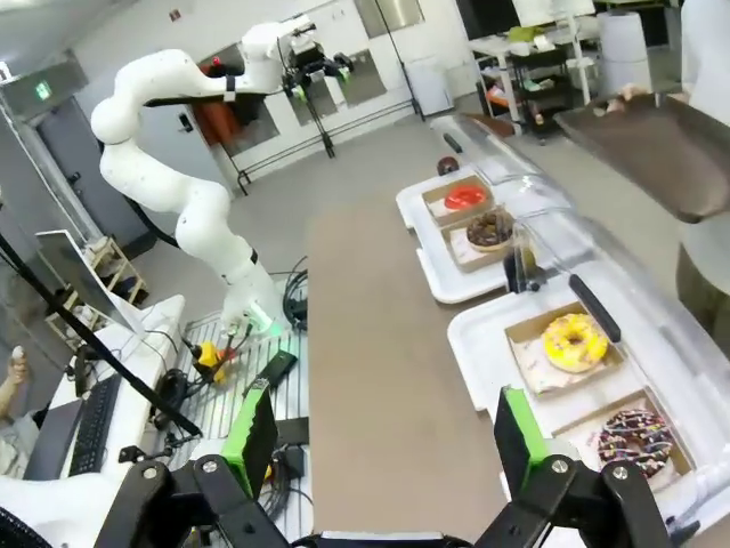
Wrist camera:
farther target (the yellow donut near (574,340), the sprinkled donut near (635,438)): yellow donut
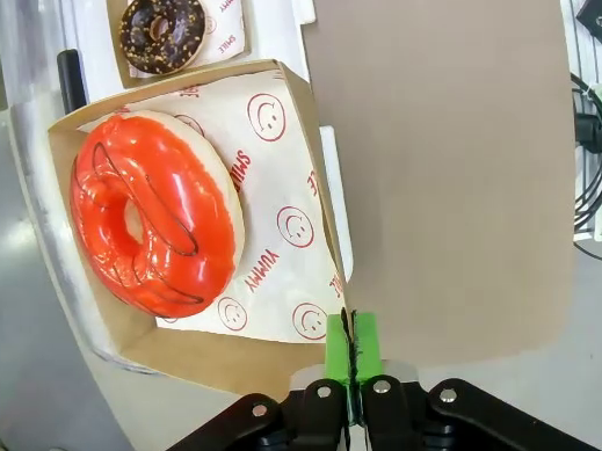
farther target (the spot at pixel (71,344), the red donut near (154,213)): spot at pixel (71,344)
